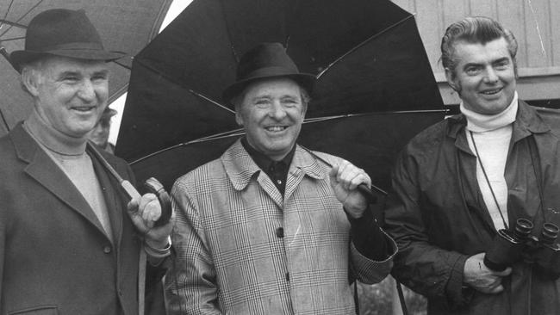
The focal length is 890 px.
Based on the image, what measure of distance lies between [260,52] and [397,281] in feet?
4.24

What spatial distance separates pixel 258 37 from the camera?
427 cm

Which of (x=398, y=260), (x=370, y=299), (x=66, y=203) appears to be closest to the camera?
(x=66, y=203)

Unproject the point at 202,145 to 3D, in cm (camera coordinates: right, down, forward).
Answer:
(-38, -6, 433)

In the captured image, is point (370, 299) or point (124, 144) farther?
point (370, 299)

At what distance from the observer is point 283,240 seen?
3.87 metres

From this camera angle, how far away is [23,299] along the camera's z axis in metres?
3.26

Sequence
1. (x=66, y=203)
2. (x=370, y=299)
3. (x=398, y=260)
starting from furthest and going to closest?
(x=370, y=299)
(x=398, y=260)
(x=66, y=203)

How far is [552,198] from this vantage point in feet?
12.9

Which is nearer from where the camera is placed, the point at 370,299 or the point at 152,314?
the point at 152,314

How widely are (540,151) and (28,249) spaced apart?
88.9 inches

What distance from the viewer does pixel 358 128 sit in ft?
14.7

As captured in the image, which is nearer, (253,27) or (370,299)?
(253,27)

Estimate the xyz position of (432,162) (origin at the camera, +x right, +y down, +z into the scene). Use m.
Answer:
(0.72, 0.02, 4.21)

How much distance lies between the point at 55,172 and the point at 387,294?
18.9 ft

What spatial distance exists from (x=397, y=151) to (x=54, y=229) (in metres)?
1.87

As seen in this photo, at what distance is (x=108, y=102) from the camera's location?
3.96 m

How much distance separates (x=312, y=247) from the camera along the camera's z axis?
3900 millimetres

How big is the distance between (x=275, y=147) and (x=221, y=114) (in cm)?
45

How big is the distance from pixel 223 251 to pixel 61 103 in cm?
95

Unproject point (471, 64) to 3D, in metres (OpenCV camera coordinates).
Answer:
(0.89, -0.44, 4.14)

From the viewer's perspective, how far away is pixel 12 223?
3279mm

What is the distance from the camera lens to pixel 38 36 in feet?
11.6
